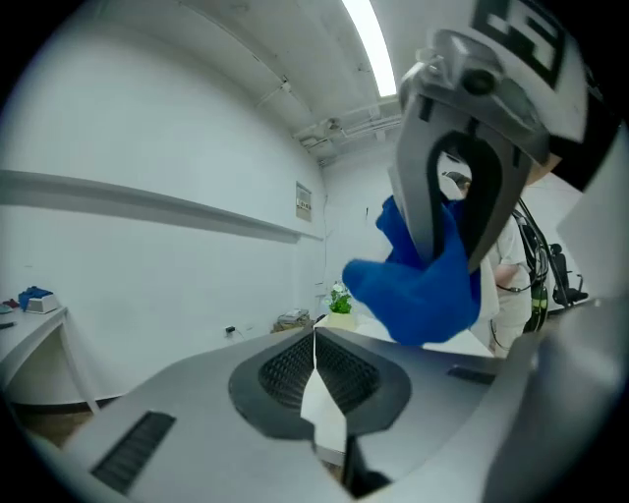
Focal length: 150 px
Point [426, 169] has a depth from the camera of 95 mm.
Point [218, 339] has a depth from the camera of 1109 mm.
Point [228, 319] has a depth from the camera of 1224 mm.
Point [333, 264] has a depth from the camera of 2593 mm.
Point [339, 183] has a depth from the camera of 2622 mm.
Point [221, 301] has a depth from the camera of 1195 mm.
